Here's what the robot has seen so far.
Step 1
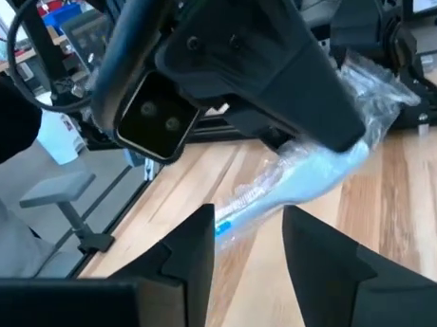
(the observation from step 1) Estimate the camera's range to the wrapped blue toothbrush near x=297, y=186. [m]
0.110 m
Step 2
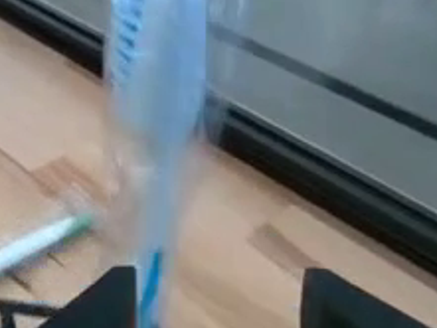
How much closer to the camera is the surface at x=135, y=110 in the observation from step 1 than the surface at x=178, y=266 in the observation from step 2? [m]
0.146 m
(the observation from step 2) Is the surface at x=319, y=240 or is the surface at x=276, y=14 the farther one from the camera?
the surface at x=276, y=14
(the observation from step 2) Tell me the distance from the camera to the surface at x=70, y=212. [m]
0.335 m
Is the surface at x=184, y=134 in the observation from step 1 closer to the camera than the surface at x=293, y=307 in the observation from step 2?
yes
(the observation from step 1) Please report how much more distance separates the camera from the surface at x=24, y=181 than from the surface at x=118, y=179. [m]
0.445 m
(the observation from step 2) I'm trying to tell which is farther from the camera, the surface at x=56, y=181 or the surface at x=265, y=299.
the surface at x=56, y=181
